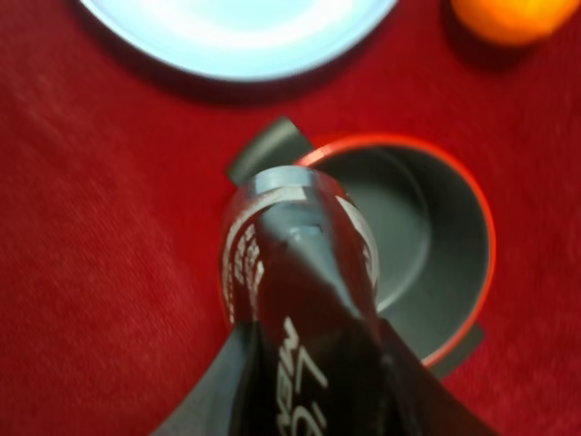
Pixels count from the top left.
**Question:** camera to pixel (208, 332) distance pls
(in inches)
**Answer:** 14 inches.

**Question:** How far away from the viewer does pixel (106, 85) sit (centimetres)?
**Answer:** 31 centimetres from the camera.

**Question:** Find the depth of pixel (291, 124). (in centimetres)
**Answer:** It's roughly 28 centimetres from the lens.

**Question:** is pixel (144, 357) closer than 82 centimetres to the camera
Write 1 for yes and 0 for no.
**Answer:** 1

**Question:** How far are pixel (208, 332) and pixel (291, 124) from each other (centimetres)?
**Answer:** They're about 16 centimetres apart.

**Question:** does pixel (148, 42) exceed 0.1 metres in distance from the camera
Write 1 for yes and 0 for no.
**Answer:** 1

